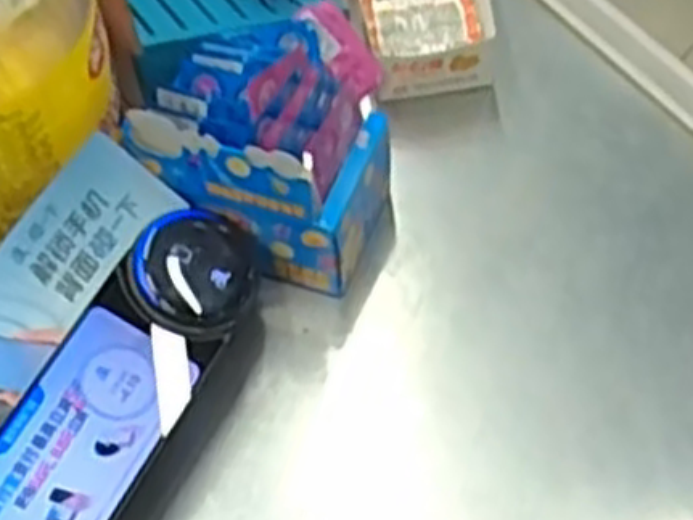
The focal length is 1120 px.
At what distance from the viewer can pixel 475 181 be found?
73.9 cm

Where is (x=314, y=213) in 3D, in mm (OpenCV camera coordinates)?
(-18, -26, 630)

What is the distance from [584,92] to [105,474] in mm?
412

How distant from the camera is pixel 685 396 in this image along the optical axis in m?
0.642

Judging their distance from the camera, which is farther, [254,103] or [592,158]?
[592,158]

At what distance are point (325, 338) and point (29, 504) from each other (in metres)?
0.205

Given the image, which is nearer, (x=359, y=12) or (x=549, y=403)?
(x=549, y=403)

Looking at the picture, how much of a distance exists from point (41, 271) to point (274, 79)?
0.551ft

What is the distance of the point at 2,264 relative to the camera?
0.604 m

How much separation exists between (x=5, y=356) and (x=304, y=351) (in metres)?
0.175

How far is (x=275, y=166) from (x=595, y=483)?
248 millimetres

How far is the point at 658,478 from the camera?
2.017 feet

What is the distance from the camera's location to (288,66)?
64.3 centimetres

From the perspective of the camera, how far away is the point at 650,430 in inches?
24.81

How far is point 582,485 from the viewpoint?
614 millimetres

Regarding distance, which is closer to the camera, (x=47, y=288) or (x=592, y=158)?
(x=47, y=288)

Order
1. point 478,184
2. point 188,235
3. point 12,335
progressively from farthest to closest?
point 478,184, point 188,235, point 12,335

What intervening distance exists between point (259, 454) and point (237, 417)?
26 millimetres

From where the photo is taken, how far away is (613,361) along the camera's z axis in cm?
65.5

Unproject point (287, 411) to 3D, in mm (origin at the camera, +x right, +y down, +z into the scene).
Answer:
(-35, 89, 657)

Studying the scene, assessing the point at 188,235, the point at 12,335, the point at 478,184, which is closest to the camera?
the point at 12,335

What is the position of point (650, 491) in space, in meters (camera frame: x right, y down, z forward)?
(0.168, 0.128, 0.610)

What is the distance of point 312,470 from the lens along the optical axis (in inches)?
25.04
